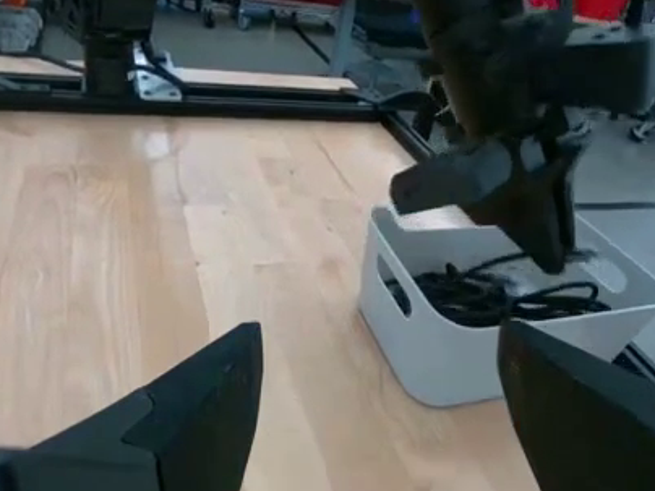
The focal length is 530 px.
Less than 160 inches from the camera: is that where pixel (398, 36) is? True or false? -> True
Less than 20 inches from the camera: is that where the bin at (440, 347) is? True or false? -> True
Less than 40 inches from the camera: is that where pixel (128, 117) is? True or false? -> True
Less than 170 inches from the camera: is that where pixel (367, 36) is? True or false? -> True
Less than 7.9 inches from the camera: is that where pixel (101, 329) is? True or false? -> False
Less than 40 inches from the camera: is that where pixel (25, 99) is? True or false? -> True
